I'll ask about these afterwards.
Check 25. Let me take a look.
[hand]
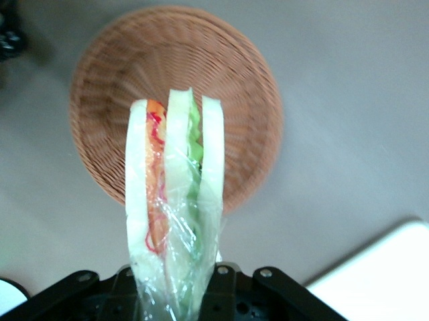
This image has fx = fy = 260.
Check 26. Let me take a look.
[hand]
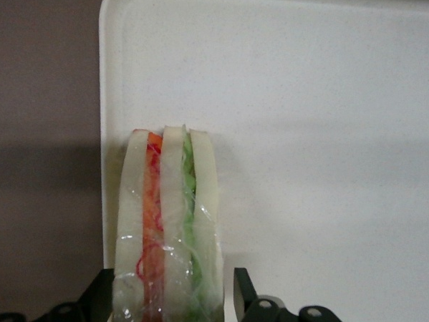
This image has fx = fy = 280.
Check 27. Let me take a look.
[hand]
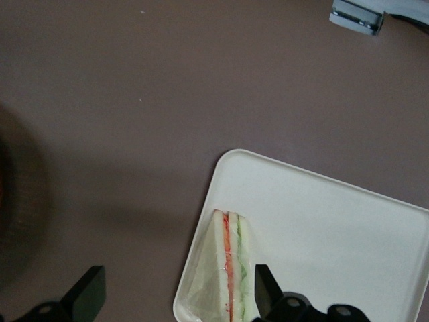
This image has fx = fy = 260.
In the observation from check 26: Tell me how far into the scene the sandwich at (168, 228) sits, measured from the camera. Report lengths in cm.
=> Approx. 13.7 centimetres
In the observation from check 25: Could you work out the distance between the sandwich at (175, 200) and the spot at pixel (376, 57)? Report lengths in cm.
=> Approx. 37.5 centimetres
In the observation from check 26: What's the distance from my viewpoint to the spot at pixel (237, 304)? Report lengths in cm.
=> Approx. 13.2 centimetres
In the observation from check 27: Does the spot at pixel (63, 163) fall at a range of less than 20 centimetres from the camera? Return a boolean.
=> False
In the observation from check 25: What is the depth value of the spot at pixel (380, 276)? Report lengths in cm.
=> Approx. 45.9 centimetres
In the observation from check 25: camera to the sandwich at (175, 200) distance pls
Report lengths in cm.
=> Approx. 11.2 centimetres
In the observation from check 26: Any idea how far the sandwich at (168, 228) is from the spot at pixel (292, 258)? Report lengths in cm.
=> Approx. 10.5 centimetres
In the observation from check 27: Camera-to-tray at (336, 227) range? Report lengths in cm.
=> Approx. 39.7 centimetres
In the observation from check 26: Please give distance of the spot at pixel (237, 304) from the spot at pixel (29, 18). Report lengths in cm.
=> Approx. 20.0 centimetres
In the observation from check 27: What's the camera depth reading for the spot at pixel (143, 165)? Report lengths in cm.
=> Approx. 36.3 centimetres
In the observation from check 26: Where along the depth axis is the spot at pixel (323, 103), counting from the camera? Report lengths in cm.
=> Approx. 18.7 centimetres
